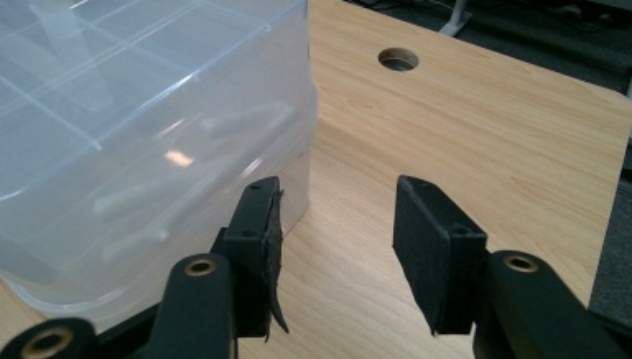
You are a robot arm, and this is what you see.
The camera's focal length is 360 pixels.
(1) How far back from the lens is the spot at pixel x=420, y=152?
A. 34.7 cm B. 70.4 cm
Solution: A
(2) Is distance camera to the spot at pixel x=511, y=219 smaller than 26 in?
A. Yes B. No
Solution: A
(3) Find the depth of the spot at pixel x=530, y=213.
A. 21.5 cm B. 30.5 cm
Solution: B
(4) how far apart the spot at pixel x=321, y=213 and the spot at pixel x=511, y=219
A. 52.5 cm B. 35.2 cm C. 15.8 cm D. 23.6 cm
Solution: C
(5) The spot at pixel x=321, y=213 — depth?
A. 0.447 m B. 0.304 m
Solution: B
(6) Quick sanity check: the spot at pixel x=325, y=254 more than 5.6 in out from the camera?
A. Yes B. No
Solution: A
